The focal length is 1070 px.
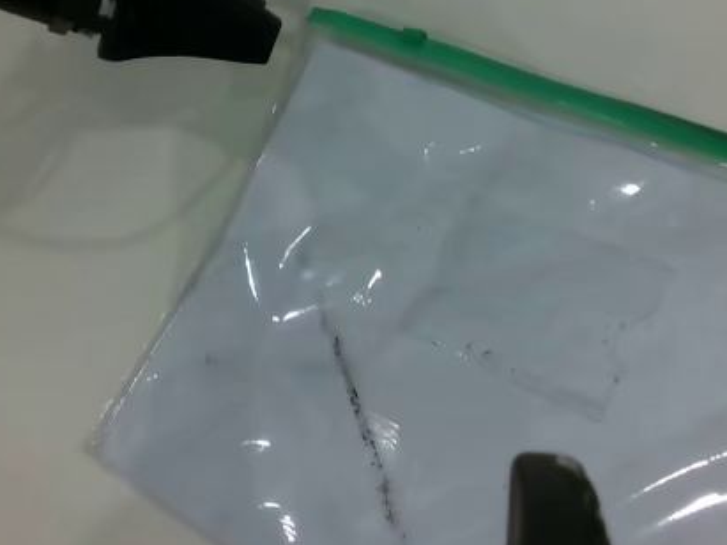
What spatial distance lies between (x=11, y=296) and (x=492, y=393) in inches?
8.67

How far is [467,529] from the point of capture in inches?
14.24

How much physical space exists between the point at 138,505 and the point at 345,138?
6.42 inches

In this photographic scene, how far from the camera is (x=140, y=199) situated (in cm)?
45.8

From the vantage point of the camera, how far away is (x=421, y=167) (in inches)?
16.33

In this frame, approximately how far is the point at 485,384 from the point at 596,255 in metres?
0.060

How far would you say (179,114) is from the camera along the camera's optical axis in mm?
466

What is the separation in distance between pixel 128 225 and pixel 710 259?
23.5 centimetres

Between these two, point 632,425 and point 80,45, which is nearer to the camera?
point 632,425

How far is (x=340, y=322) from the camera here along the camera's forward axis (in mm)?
408

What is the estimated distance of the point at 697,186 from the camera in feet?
1.217

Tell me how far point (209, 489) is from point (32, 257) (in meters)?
0.141

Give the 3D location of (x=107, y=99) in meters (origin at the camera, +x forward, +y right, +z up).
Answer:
(0.486, -0.117, 0.079)

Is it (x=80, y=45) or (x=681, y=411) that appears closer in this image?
(x=681, y=411)

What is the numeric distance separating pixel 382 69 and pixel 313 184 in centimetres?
5.5

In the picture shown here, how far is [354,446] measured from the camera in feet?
1.279

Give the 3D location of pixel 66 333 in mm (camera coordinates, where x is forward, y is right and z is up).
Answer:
(448, -124, -25)

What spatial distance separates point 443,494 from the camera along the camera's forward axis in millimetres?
370

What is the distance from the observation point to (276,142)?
1.445 ft

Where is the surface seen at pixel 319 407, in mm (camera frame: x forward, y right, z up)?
(400, -16, -50)
